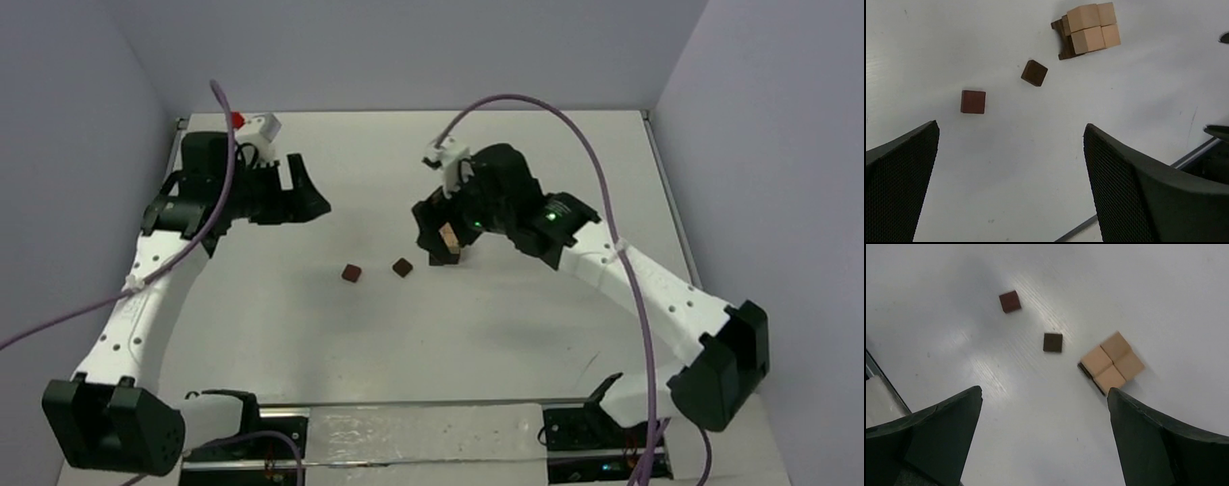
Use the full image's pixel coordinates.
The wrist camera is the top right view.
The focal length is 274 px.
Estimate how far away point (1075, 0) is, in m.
0.442
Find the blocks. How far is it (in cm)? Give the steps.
Position in the image: (973, 102)
Opposite edges: (960, 101), (984, 102)
Apparent size = √((984 - 960)² + (102 - 101)²) = 24 px
Real size ≈ 3.1 cm
Depth = focal length · real size / apparent size = 274 · 3.1 / 24 = 35.4 cm
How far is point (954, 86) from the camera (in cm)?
35.9
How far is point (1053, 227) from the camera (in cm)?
42.6
